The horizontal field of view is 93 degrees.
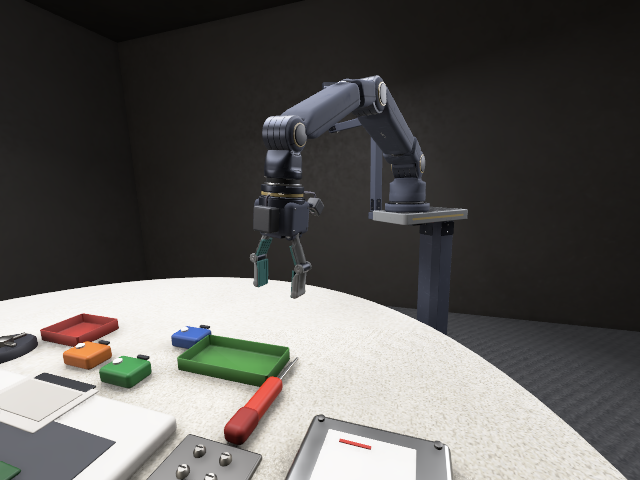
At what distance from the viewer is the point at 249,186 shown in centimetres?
292.2

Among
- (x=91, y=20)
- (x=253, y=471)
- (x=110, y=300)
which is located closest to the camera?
(x=253, y=471)

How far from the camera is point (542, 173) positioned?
2166mm

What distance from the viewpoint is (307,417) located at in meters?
0.467

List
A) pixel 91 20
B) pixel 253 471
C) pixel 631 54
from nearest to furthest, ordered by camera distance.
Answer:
pixel 253 471
pixel 631 54
pixel 91 20

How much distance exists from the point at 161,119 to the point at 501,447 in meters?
3.610

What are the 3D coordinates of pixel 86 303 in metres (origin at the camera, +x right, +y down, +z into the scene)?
(-0.735, 0.200, 0.955)

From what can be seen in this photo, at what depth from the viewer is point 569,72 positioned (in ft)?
6.625

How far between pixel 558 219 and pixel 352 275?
1.602 m

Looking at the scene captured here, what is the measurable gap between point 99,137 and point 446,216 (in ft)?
11.155

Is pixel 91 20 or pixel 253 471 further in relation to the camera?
pixel 91 20

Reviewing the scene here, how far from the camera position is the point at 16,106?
2359 mm

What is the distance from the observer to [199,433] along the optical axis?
441mm

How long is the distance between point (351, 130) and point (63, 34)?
8.698ft

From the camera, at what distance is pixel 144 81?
10.127 ft

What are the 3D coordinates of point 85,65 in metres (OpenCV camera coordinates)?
(-2.183, -1.625, 2.825)

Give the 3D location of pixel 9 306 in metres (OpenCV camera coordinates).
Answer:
(-0.966, 0.207, 0.944)

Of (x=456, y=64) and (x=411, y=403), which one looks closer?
(x=411, y=403)

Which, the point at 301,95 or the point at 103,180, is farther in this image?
the point at 103,180

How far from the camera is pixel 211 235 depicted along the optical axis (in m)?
3.164

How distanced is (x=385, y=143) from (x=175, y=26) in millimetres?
3075

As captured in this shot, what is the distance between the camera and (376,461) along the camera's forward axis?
0.350 metres

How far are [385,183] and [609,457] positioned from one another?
1965mm
